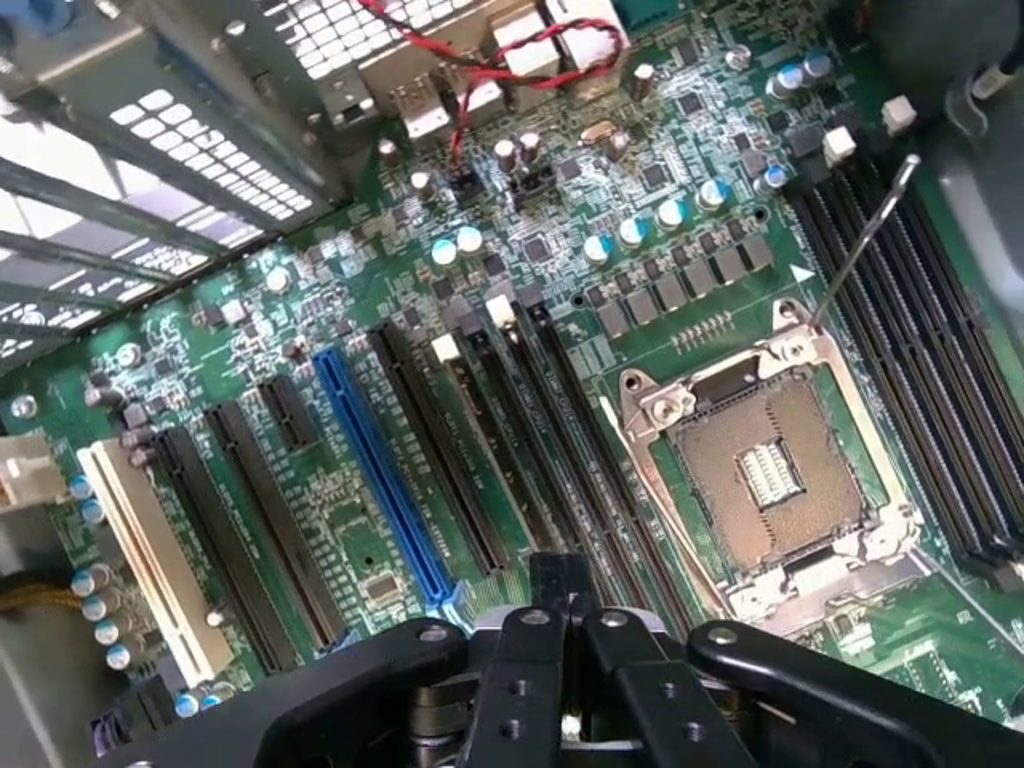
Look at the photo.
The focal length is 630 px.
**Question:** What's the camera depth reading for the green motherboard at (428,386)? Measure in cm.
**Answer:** 21.3 cm

